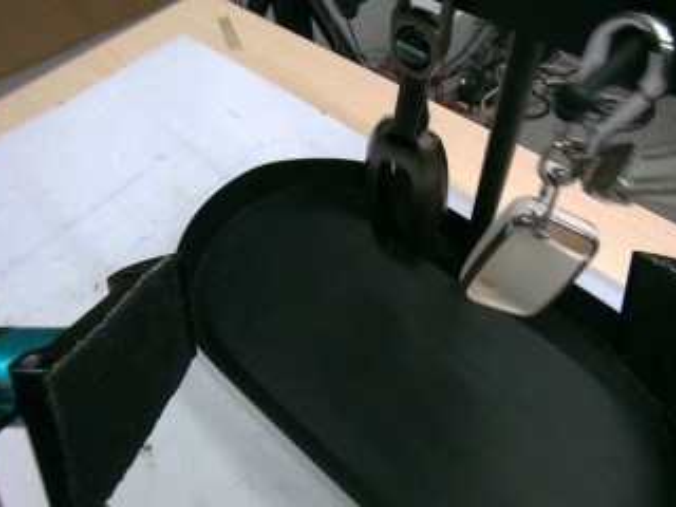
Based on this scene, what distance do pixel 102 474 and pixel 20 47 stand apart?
73.72 inches

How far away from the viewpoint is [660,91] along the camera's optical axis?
10.7 cm

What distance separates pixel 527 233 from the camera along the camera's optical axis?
162mm

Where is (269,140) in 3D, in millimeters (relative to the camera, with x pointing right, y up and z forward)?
(-53, 88, 358)

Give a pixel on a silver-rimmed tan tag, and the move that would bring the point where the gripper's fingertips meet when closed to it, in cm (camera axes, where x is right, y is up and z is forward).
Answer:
[529, 258], offset (5.9, 0.4, 5.9)

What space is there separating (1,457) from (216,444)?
11.3 cm

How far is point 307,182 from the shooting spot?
1.047ft

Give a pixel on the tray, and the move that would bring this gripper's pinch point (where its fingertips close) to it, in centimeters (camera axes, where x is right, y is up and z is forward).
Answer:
(227, 218), offset (-8.7, 3.0, 19.8)

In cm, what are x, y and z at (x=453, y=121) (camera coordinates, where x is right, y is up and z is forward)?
(9.7, 11.1, 38.2)

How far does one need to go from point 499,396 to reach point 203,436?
15.5 cm

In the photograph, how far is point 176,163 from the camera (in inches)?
13.90

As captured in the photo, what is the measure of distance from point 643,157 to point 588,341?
0.515 feet

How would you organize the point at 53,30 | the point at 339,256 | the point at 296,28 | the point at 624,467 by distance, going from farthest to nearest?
the point at 53,30
the point at 296,28
the point at 339,256
the point at 624,467

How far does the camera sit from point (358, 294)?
27.7cm

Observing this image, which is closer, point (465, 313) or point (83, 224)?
point (465, 313)

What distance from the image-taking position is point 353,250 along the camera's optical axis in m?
0.295

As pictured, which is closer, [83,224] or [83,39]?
[83,224]

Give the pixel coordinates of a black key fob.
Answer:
[408,195]

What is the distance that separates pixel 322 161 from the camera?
29.9cm

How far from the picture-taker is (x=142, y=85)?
0.411 meters
